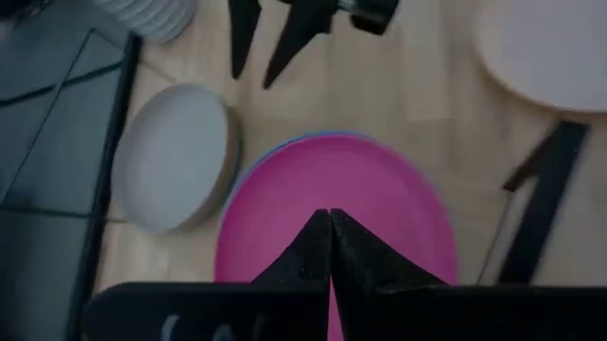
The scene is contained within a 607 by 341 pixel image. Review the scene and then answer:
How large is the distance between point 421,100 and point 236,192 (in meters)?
0.217

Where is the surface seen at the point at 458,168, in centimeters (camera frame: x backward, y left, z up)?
(-29.9, -14.9, 0.6)

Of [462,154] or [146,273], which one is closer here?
[462,154]

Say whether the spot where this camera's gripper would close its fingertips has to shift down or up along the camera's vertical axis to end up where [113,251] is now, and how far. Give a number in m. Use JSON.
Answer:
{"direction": "down", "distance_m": 0.099}

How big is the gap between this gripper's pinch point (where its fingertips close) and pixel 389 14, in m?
0.191

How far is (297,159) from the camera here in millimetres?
289

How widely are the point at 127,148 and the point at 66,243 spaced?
224 millimetres

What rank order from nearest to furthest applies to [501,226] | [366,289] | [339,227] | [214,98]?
[366,289] → [339,227] → [501,226] → [214,98]

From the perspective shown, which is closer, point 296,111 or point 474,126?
point 474,126

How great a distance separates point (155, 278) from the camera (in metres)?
0.413

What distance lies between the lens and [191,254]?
1.295ft

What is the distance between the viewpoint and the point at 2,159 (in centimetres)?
66.4

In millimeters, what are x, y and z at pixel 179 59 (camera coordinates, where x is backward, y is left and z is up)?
(-525, 217, 198)

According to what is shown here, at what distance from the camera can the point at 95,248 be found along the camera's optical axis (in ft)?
1.559

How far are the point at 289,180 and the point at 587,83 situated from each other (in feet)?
0.907

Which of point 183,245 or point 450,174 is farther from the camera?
point 183,245

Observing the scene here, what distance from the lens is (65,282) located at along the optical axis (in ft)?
1.543

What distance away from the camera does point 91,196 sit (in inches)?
19.89

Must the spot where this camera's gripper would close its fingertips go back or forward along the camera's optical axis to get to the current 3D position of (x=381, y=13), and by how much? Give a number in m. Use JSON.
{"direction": "forward", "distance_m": 0.120}

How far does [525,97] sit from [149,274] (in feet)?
1.601

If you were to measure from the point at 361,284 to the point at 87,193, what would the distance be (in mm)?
583

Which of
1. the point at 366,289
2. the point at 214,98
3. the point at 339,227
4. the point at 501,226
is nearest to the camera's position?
the point at 366,289

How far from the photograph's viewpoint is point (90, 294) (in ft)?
1.507

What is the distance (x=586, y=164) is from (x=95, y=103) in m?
0.720

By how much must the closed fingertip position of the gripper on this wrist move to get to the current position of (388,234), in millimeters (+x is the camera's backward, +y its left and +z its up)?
(-152, -60, -33)

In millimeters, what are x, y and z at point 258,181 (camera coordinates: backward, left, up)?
(-292, 45, -7)

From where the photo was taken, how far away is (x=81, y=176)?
0.532 m
